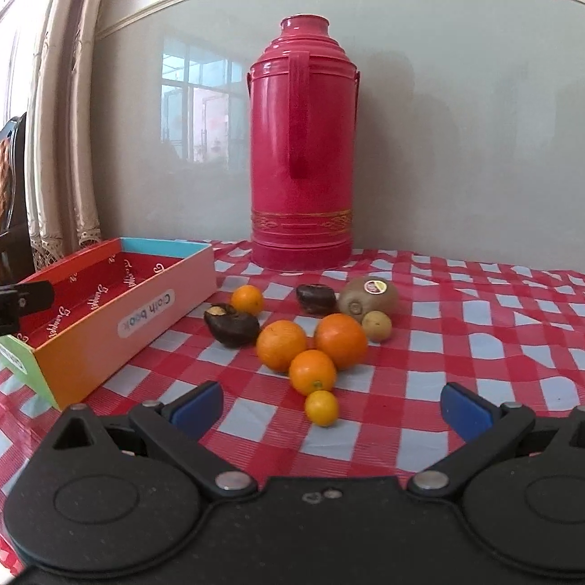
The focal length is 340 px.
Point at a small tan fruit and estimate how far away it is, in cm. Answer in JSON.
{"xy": [376, 326], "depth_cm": 27.8}
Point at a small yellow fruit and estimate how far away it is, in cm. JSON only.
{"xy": [322, 407], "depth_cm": 19.4}
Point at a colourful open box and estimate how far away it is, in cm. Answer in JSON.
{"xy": [117, 310], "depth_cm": 22.6}
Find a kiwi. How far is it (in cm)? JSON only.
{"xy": [369, 294], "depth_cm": 29.4}
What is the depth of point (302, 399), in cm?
22.2
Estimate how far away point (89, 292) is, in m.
0.347
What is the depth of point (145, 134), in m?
0.559
